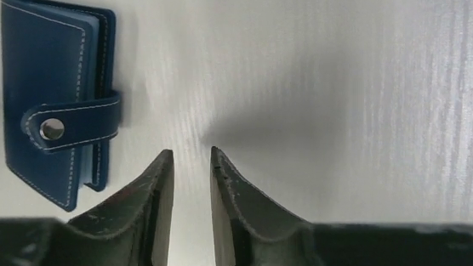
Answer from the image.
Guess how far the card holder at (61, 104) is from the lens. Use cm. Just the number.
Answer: 15.2
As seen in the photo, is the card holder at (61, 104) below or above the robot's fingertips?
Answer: above
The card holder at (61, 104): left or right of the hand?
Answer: left
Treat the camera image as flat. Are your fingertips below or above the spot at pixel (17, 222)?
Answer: above
